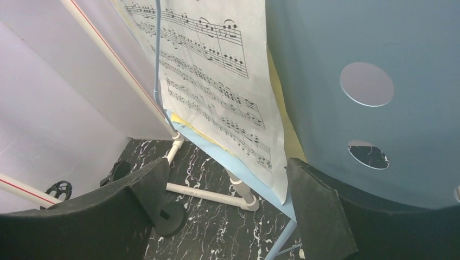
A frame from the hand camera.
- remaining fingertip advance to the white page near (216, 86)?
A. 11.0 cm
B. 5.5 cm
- B
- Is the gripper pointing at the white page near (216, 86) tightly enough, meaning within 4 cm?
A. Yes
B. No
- A
